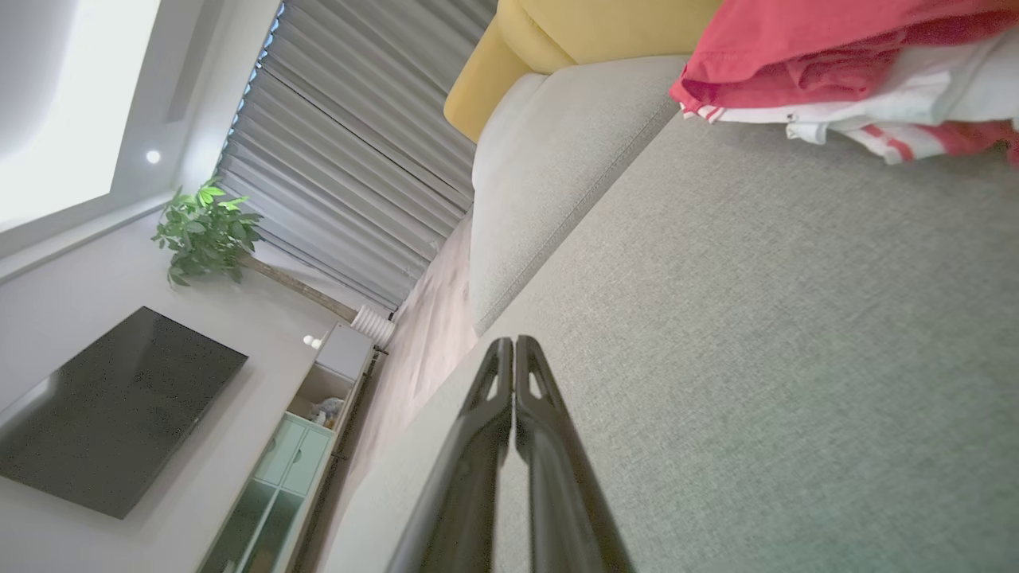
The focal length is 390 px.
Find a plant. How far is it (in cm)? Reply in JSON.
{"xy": [203, 235], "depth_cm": 281.4}
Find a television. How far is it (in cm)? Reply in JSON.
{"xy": [111, 406], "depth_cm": 196.6}
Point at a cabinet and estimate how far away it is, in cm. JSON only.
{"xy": [294, 470], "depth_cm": 210.2}
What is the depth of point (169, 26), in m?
2.387
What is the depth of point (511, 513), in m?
0.250
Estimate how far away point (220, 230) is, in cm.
286.9
